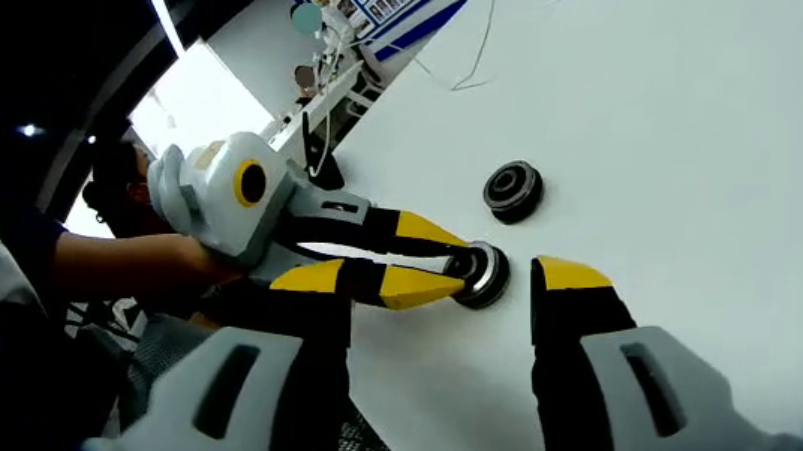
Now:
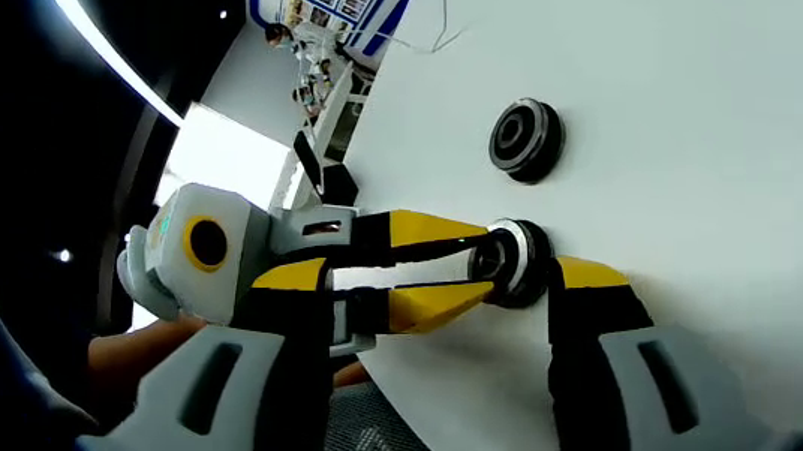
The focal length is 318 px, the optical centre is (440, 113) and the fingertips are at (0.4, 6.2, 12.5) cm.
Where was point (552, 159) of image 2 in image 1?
[528, 211]
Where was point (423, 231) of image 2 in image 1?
[421, 231]
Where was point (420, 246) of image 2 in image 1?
[417, 240]
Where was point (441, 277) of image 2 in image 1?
[424, 267]
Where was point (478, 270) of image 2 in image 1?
[453, 270]
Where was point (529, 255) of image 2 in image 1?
[494, 271]
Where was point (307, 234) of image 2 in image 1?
[326, 207]
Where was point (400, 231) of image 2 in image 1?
[405, 227]
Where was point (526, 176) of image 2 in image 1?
[505, 217]
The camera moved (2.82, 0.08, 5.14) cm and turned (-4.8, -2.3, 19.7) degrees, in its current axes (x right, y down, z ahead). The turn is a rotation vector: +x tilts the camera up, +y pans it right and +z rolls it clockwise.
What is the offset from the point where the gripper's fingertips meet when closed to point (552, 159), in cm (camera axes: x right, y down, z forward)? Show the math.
Same point in image 1: (528, 211)
Lens distortion: too large to triangulate
Depth by eye ~ 15.0 cm
Right of the camera ~ 5.5 cm
Down from the camera ~ 2.3 cm
From the fingertips = (right, down, depth) - fingertips = (5.5, 2.3, 15.0) - (0.4, 6.2, 12.5) = (5.1, -3.9, 2.5) cm
Would closing now pinch that exact spot? no
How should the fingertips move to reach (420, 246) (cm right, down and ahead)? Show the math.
Same point in image 1: (417, 240)
Lens distortion: too large to triangulate
Depth by eye ~ 13.8 cm
Right of the camera ~ -1.0 cm
Down from the camera ~ 6.2 cm
From the fingertips = (right, down, depth) - fingertips = (-1.0, 6.2, 13.8) - (0.4, 6.2, 12.5) = (-1.4, 0.0, 1.3) cm
Would closing now pinch that exact spot? maybe
